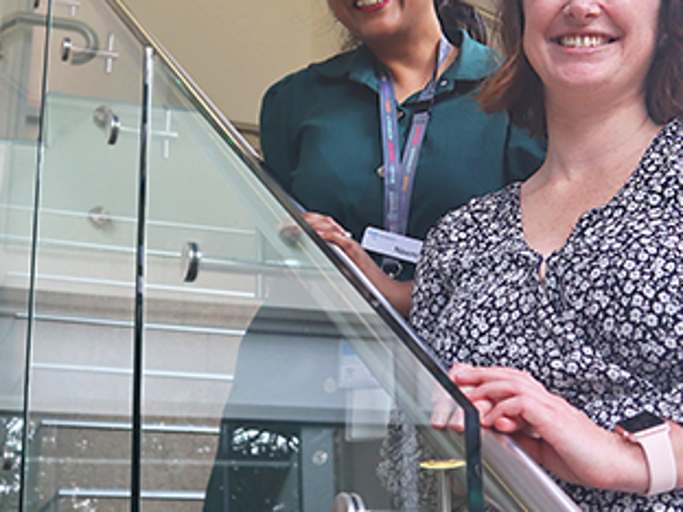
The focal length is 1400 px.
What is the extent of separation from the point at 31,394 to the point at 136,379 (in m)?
0.79

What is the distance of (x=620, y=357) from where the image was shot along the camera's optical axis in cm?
138

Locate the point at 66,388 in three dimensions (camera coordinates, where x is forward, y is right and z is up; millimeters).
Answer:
(2298, -420, -205)

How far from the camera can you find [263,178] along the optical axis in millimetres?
1512

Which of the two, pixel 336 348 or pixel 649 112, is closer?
pixel 336 348

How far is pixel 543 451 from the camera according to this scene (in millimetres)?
1292

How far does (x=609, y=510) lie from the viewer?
1310 millimetres

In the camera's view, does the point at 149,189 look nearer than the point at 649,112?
No

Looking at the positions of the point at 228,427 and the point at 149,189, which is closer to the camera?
the point at 228,427

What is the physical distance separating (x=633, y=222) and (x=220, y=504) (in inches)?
20.7

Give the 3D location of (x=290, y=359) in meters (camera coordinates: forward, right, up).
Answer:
(1.39, -0.05, -0.10)

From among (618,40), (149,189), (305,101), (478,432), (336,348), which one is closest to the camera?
(478,432)

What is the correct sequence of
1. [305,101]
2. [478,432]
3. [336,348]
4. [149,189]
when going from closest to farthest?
[478,432] < [336,348] < [149,189] < [305,101]

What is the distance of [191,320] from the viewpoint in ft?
5.99

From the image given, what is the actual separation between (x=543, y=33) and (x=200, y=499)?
0.66 meters

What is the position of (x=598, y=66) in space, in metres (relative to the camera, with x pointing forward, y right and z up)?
(1.62, 0.30, 0.22)

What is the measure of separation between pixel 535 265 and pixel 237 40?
5145 mm

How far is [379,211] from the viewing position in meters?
2.17

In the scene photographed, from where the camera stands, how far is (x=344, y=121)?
7.39ft

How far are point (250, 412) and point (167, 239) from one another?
456 millimetres

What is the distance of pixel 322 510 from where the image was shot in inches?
51.0

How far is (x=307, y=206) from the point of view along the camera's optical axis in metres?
2.24

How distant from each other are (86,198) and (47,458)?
42 centimetres
